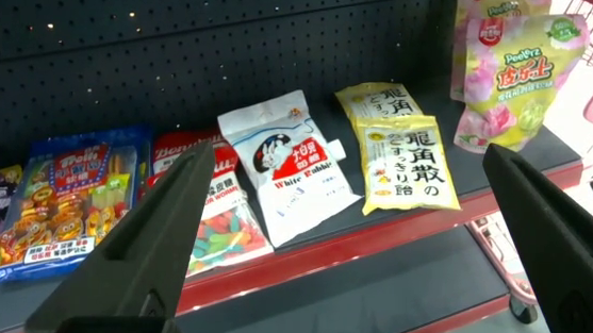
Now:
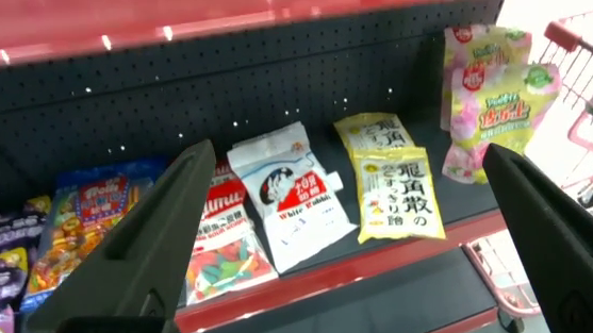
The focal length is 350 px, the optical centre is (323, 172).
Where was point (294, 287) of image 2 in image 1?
[291, 263]
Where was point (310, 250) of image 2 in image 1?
[309, 223]
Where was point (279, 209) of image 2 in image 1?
[275, 177]
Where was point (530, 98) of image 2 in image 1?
[554, 54]
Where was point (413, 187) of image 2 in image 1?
[423, 156]
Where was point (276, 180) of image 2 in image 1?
[271, 147]
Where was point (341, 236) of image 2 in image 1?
[343, 208]
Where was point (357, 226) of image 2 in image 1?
[361, 196]
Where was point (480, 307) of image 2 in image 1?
[489, 295]
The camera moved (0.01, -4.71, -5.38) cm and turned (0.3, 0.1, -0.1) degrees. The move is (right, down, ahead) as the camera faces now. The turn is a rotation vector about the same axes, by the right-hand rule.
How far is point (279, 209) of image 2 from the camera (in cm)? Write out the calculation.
In image 1: (275, 177)
Lens distortion: small
Without the rotation = (275, 177) rotated by (-0.3, -0.1, 0.1) degrees = (274, 179)
Disparity in y = 179 - 209 = -30 px
Pixels from centre = 179 - 172 = 7 px
Depth = (focal length · move down - pixels from centre · move ahead) / disparity = (350 · (-4.71) - 7 · (-5.38)) / (-30) = (-1648.5 - (-37.66)) / (-30) = -1610.84 / (-30) = 53.7 cm
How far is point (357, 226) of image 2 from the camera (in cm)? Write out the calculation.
In image 1: (361, 196)
Lens distortion: small
Without the rotation = (361, 196) rotated by (-0.3, -0.1, 0.1) degrees = (360, 198)
Disparity in y = 198 - 226 = -28 px
Pixels from centre = 198 - 172 = 26 px
Depth = (focal length · move down - pixels from centre · move ahead) / disparity = (350 · (-4.71) - 26 · (-5.38)) / (-28) = (-1648.5 - (-139.88)) / (-28) = -1508.62 / (-28) = 53.9 cm
